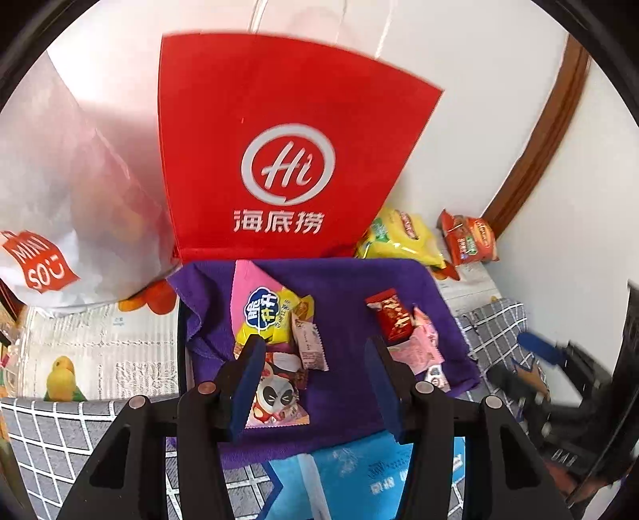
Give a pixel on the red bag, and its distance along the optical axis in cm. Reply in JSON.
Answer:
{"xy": [280, 160], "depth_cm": 19.4}

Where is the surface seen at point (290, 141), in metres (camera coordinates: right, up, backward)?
(-0.020, 0.113, -0.181)

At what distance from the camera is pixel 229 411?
67mm

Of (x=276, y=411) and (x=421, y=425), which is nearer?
(x=421, y=425)

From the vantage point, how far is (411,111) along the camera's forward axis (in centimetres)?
16.6

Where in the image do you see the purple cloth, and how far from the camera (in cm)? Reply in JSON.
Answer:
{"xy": [344, 280], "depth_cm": 32.6}

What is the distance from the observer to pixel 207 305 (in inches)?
9.30

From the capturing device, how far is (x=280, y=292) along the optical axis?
0.223m

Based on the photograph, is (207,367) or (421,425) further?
(207,367)

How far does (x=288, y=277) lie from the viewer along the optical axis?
0.300 m

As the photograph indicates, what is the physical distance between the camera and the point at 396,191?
16.32 inches

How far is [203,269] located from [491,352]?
455 mm

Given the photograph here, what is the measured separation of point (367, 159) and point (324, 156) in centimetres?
4.2

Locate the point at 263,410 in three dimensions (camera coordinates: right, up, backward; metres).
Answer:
(-0.039, -0.100, -0.165)

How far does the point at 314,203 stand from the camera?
0.794 feet

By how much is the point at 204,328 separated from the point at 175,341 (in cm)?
3.9

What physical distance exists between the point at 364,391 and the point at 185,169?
0.283 meters

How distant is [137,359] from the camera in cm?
20.4

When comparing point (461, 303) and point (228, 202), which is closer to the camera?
point (228, 202)
